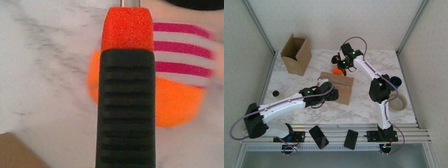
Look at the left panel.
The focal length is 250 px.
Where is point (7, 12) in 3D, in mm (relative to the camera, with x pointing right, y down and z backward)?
(-105, -72, -258)

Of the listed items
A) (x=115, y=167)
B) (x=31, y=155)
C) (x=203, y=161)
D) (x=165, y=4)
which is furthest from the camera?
(x=31, y=155)

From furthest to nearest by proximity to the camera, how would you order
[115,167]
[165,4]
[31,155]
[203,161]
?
[31,155] > [203,161] > [165,4] > [115,167]

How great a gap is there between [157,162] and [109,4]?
0.482 feet

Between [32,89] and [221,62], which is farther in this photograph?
[32,89]

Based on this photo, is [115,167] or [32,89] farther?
[32,89]

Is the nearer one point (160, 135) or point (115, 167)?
point (115, 167)

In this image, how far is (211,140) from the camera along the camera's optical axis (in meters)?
0.206

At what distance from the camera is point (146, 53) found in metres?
0.067

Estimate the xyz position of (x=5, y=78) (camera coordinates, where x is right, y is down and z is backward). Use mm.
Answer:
(-107, -6, -257)

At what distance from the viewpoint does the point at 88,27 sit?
236mm

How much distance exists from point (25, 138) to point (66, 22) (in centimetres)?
12.0

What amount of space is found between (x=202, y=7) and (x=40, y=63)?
161 millimetres

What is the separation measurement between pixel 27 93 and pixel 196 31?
172mm

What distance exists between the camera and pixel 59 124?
0.240 m

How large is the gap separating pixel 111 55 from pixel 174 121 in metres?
0.115

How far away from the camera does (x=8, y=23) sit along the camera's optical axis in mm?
257

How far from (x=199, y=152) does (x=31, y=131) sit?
15.7cm

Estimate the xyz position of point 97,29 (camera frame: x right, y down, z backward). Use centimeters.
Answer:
(-1.4, -5.0, -23.3)

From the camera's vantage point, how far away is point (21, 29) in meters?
0.253

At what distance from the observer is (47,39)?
24.6 cm

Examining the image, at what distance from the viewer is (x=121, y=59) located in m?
0.066

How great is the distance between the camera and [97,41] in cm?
23.3
